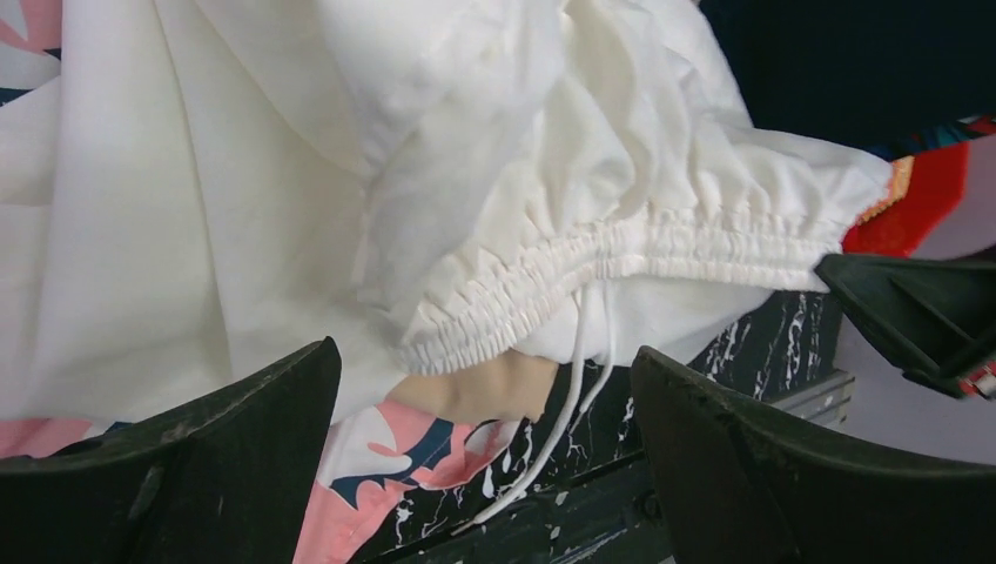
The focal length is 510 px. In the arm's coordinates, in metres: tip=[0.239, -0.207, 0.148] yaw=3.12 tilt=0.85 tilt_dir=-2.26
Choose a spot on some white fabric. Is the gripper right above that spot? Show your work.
White fabric: at (468, 155)
Where the gripper would land: (414, 311)
Offset right in the image: about 0.008 m
Offset up in the image: about 0.054 m
Image right, in the arm's axes = (cos(yaw), sin(yaw)) = (cos(3.12), sin(3.12)) = (-1.000, 0.022)
Image up, in the arm's axes = (-sin(yaw), cos(yaw)) = (-0.022, -1.000)
Move = offset right * image right + offset up * image up = 0.008 * (-1.000, 0.022) + 0.054 * (-0.022, -1.000) = (-0.009, -0.054) m
New position = tip + move = (0.239, -0.207) + (-0.009, -0.054) = (0.230, -0.261) m
Length of the move = sqrt((-0.009)^2 + (-0.054)^2) = 0.055 m
Lined up (within 0.02 m)? 0.055 >= 0.02, so no
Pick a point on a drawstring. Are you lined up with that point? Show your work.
Drawstring: at (530, 475)
Where the gripper would land: (414, 311)
Offset right in the image: about 0.126 m
Offset up in the image: about -0.162 m
Image right, in the arm's axes = (cos(yaw), sin(yaw)) = (cos(3.12), sin(3.12)) = (-1.000, 0.022)
Image up, in the arm's axes = (-sin(yaw), cos(yaw)) = (-0.022, -1.000)
Move = offset right * image right + offset up * image up = 0.126 * (-1.000, 0.022) + (-0.162) * (-0.022, -1.000) = (-0.122, 0.165) m
New position = tip + move = (0.239, -0.207) + (-0.122, 0.165) = (0.117, -0.042) m
Length of the move = sqrt((-0.122)^2 + 0.165^2) = 0.205 m
Lined up (within 0.02 m)? 0.205 >= 0.02, so no
